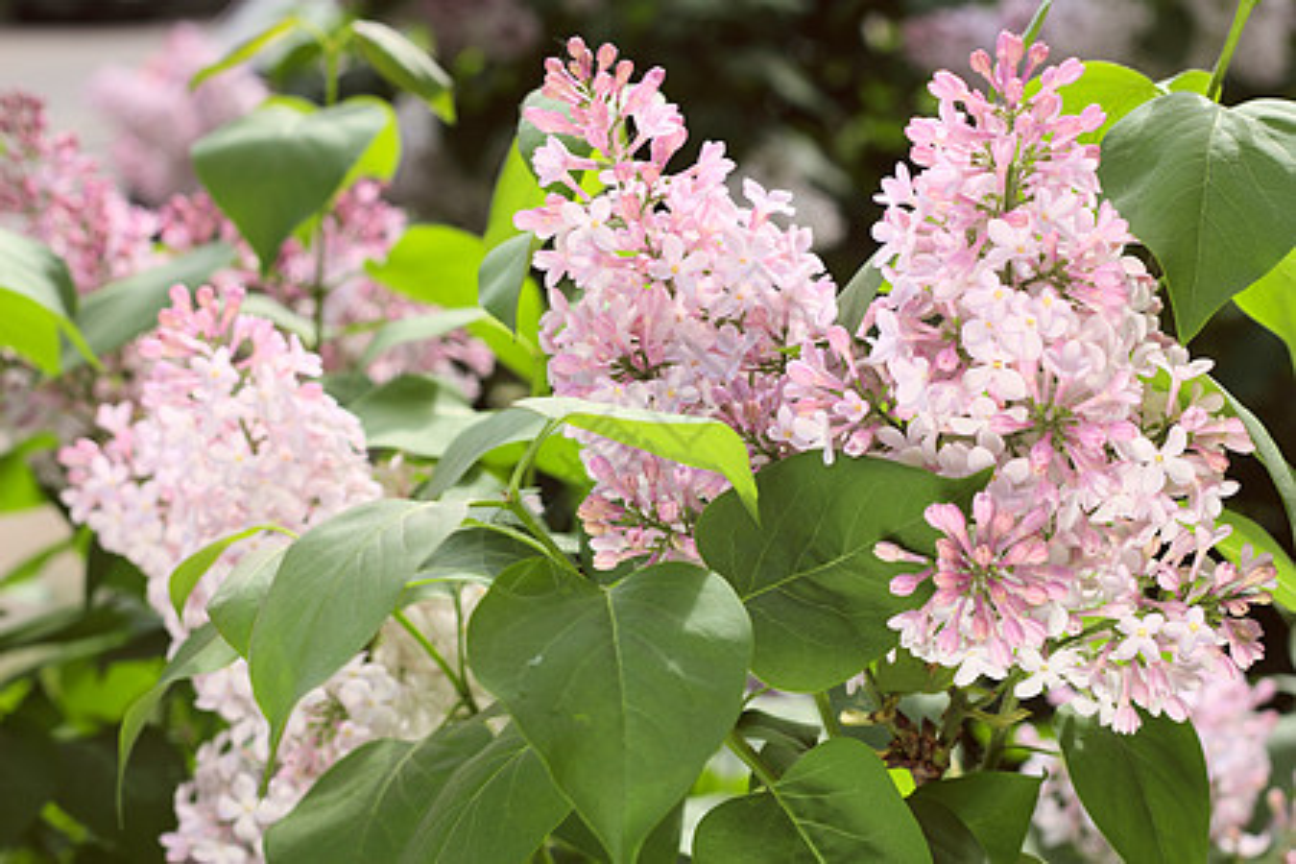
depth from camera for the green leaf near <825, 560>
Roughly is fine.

approximately 60cm

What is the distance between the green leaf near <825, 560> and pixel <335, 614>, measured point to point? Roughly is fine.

approximately 12cm

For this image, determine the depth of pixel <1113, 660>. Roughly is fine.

approximately 59cm

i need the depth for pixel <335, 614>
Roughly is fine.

approximately 57cm

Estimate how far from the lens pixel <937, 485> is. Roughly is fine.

approximately 58cm

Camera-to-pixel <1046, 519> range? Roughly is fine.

approximately 56cm

